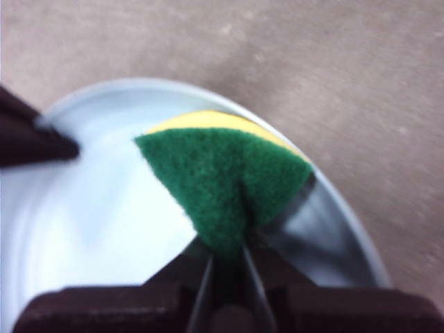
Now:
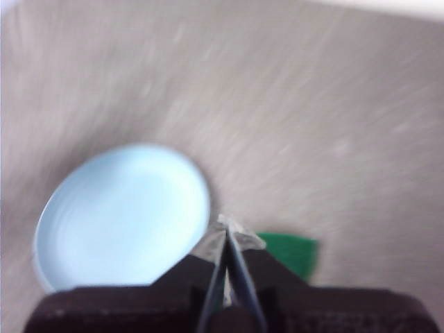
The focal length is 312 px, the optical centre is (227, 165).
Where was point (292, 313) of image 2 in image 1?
on the gripper
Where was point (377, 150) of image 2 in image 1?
out of view
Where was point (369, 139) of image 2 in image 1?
out of view
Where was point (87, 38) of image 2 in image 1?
out of view
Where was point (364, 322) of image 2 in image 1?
on the gripper
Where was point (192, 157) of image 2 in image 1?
[287, 131]
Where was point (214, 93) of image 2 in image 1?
[320, 45]
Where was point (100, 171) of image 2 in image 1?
hidden
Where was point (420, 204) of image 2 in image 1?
out of view
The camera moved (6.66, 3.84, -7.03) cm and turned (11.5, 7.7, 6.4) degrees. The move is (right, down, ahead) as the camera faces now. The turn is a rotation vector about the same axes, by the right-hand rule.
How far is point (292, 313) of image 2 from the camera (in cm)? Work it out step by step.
Match in image 1: it moves with the camera, so can't triangulate
Depth by eye ≈ 5.3 cm
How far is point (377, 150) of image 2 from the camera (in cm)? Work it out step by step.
Match in image 1: out of view, so can't triangulate
Depth by eye ≈ 40.2 cm
